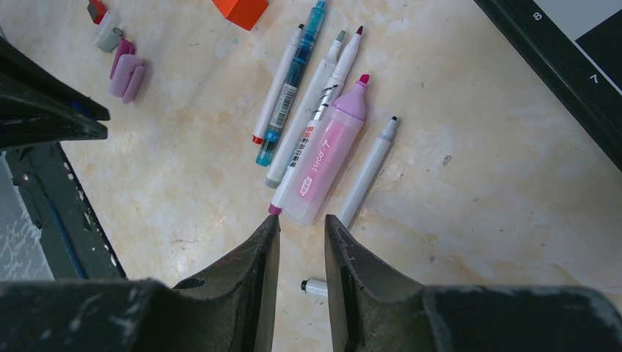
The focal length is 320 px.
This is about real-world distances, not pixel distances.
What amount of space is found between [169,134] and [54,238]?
0.805ft

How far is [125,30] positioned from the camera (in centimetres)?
31.7

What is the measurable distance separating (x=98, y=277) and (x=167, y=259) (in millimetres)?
125

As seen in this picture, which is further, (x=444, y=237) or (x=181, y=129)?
(x=181, y=129)

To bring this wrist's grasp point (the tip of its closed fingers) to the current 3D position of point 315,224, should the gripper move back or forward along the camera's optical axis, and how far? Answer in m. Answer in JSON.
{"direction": "forward", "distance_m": 0.067}

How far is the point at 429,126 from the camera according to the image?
178mm

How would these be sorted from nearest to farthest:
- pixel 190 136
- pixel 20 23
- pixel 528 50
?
pixel 528 50, pixel 190 136, pixel 20 23

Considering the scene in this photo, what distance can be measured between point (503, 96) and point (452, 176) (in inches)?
1.85

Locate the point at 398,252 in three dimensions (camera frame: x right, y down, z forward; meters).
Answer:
(0.052, 0.044, 0.188)

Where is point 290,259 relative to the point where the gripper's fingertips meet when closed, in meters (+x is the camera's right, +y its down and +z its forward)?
(-0.011, 0.037, 0.077)

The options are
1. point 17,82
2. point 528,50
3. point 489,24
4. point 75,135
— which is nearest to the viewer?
point 528,50

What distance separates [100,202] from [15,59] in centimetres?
18.9

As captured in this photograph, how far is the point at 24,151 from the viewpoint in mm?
428

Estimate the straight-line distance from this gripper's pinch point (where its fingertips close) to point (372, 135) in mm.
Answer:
77

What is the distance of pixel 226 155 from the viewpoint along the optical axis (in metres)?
0.254

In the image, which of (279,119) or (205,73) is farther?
(205,73)

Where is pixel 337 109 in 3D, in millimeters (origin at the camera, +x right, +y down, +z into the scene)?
(15, -41, 191)

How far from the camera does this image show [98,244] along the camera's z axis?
1.154ft

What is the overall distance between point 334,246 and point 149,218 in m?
0.258

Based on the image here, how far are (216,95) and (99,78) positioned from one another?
7.18 inches

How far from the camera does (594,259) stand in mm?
144

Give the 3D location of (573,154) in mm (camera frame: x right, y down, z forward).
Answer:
(123, -11, 146)

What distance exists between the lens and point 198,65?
10.51 inches

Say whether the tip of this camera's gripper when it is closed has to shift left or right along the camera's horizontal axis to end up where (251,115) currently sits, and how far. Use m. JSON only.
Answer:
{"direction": "left", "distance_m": 0.041}

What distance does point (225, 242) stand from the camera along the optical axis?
257 millimetres

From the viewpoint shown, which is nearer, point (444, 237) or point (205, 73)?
point (444, 237)

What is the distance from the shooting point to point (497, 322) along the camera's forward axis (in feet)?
0.105
